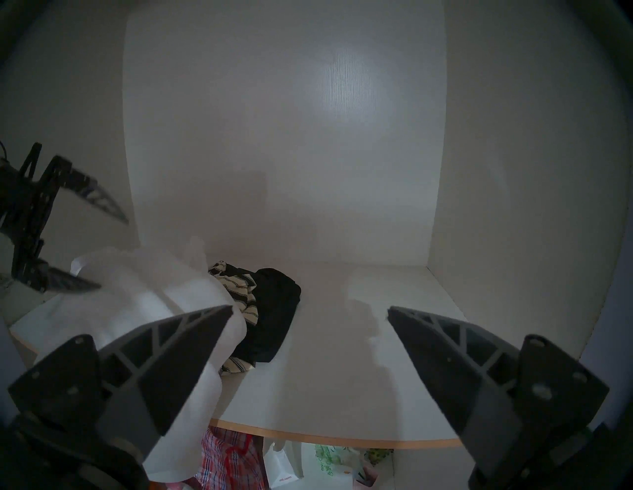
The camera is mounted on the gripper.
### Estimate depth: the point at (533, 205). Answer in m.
roughly 0.285 meters

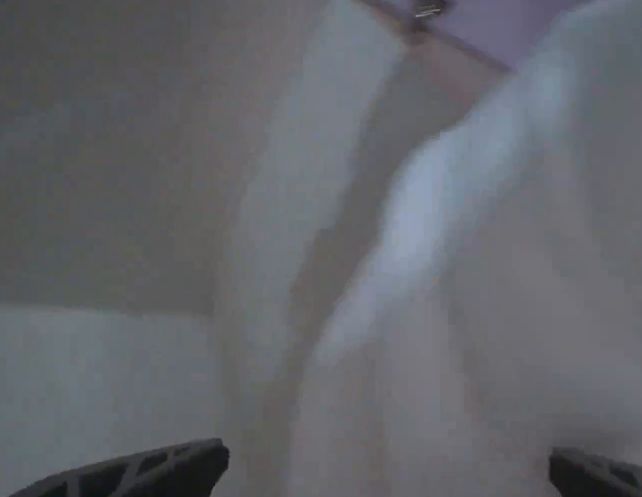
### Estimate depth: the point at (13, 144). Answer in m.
roughly 0.553 meters

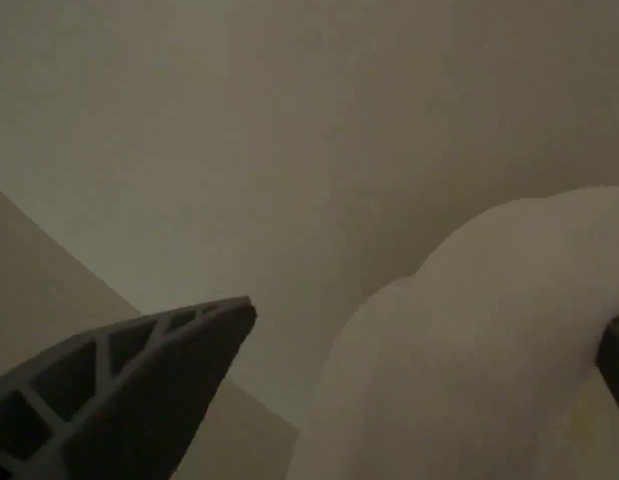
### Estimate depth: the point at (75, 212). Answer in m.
roughly 0.397 meters

